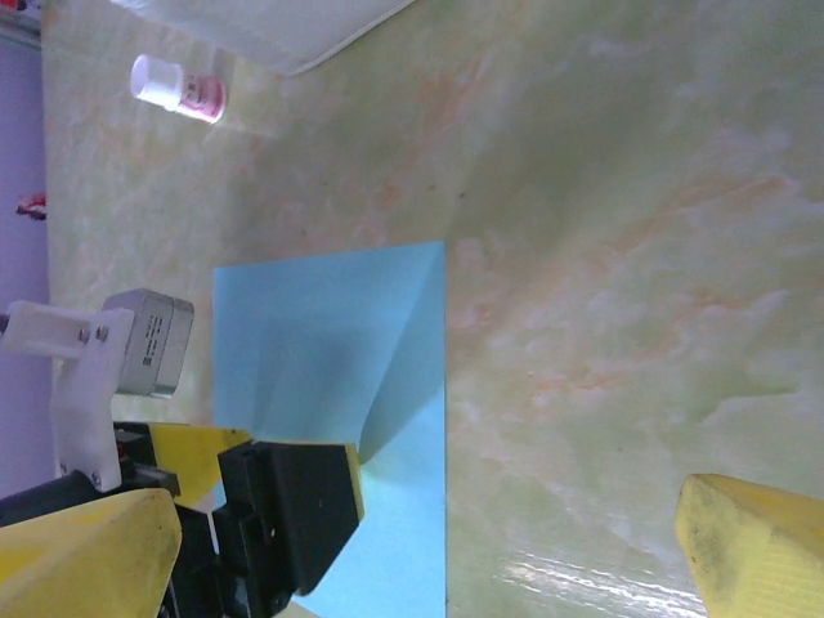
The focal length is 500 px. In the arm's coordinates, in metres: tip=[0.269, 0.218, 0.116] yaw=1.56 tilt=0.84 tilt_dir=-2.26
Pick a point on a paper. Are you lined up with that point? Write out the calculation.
Paper: at (330, 341)
Spot straight below the gripper: (623, 425)
Error right in the picture ≈ -0.149 m
Error up in the picture ≈ 0.031 m
Picture right, in the arm's axes = (cos(yaw), sin(yaw)) = (cos(1.56), sin(1.56)) = (0.011, 1.000)
Picture up, in the arm's axes = (-sin(yaw), cos(yaw)) = (-1.000, 0.011)
Move = error right · picture right + error up · picture up = -0.149 · (0.011, 1.000) + 0.031 · (-1.000, 0.011) = (-0.033, -0.149) m
Target = tip + move = (0.269, 0.218) + (-0.033, -0.149) = (0.236, 0.069) m
Length of the move = √((-0.033)² + (-0.149)²) = 0.153 m
Lined up (within 0.02 m)? 0.153 ≥ 0.02, so no
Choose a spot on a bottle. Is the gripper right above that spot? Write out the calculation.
Bottle: at (161, 83)
Spot straight below the gripper: (623, 425)
Error right in the picture ≈ -0.246 m
Error up in the picture ≈ 0.190 m
Picture right, in the arm's axes = (cos(yaw), sin(yaw)) = (cos(1.56), sin(1.56)) = (0.011, 1.000)
Picture up, in the arm's axes = (-sin(yaw), cos(yaw)) = (-1.000, 0.011)
Move = error right · picture right + error up · picture up = -0.246 · (0.011, 1.000) + 0.190 · (-1.000, 0.011) = (-0.193, -0.244) m
Target = tip + move = (0.269, 0.218) + (-0.193, -0.244) = (0.076, -0.026) m
Length of the move = √((-0.193)² + (-0.244)²) = 0.311 m
Lined up (within 0.02 m)? 0.311 ≥ 0.02, so no
